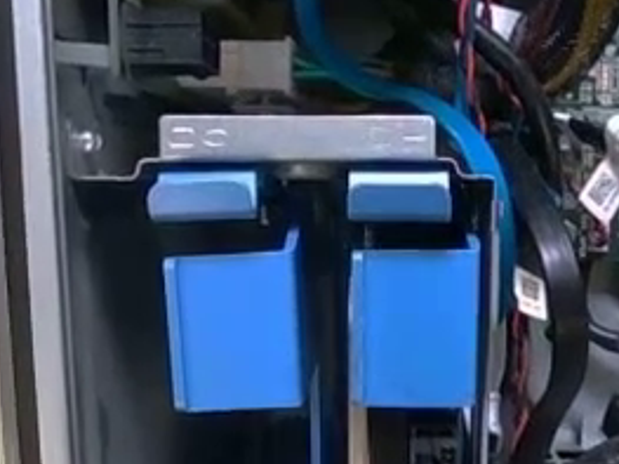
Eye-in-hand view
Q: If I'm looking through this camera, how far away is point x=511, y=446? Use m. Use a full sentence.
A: In this image, the depth of point x=511, y=446 is roughly 0.208 meters.
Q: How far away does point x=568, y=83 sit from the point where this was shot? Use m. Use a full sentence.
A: From where the picture was taken, point x=568, y=83 is about 0.224 meters away.
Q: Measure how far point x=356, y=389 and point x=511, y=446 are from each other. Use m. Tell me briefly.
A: Straight-line distance, point x=356, y=389 to point x=511, y=446: 0.072 meters.
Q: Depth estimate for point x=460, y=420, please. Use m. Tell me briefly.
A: By my estimate, point x=460, y=420 is 0.158 meters from the camera.
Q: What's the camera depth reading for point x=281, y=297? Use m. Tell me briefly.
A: Point x=281, y=297 has a depth from the camera of 0.153 meters.
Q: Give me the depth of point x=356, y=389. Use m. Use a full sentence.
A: Seen from the camera, point x=356, y=389 lies at a depth of 0.153 meters.
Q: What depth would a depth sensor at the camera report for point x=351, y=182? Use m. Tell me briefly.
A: Looking through the camera, point x=351, y=182 is about 0.150 meters away.
